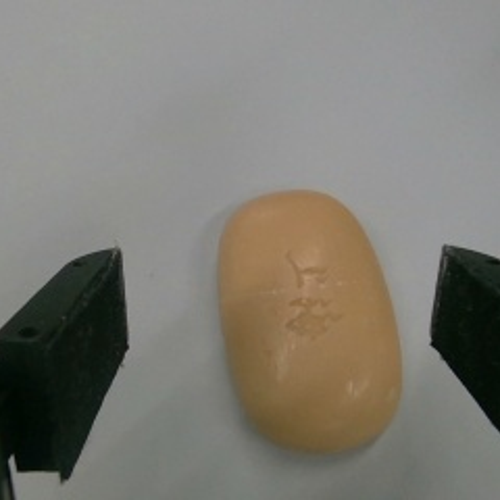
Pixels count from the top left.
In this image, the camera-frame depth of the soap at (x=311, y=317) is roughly 0.14 m.
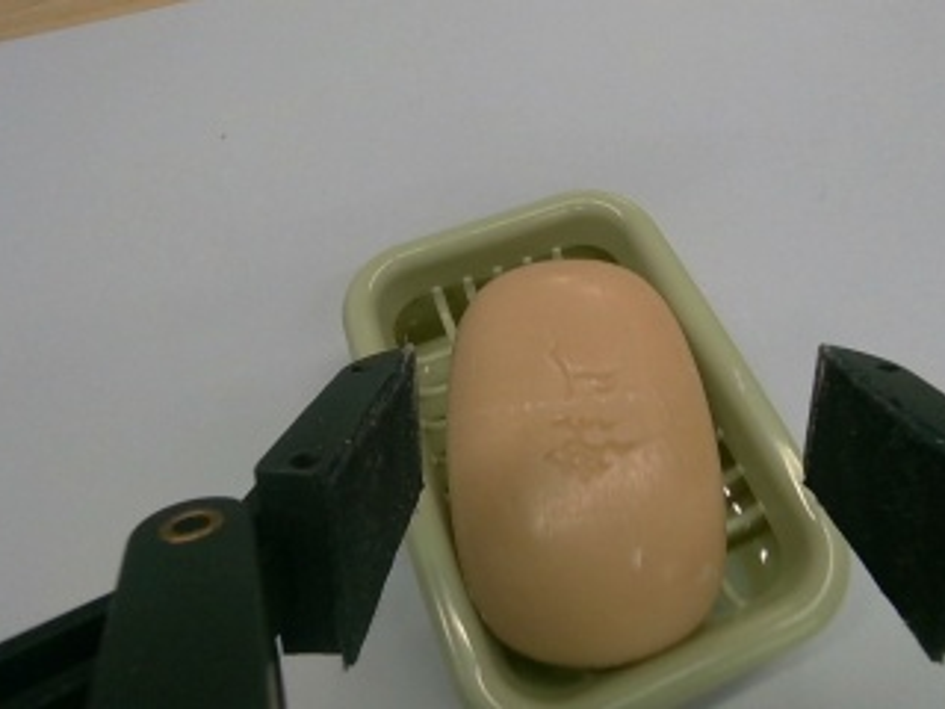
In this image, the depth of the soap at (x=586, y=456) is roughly 0.12 m.
